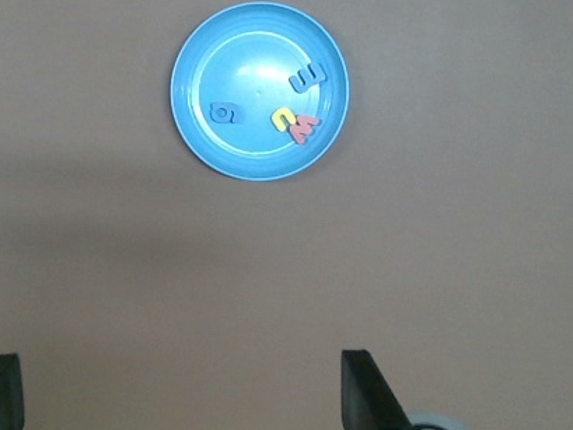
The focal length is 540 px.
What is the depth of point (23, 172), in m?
0.64
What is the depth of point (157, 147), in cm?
63.5
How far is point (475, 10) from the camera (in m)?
0.61
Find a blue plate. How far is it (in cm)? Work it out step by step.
Pixel: (261, 81)
Opposite edges: (171, 91), (348, 91)
Size in pixels = 348 - 171 = 177 px
Physical size ~ 19.7 cm
Distance from the camera = focal length * physical size / size in pixels = 540 * 19.7 / 177 = 60.1 cm
